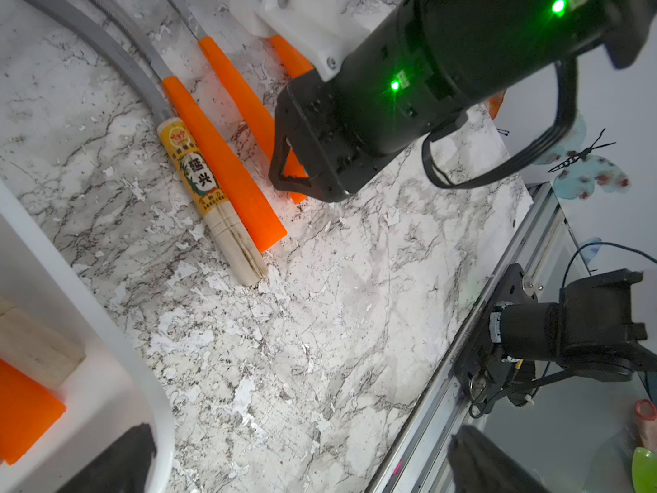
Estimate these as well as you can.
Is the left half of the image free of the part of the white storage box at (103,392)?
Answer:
no
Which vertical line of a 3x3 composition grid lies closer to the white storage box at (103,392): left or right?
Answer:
left
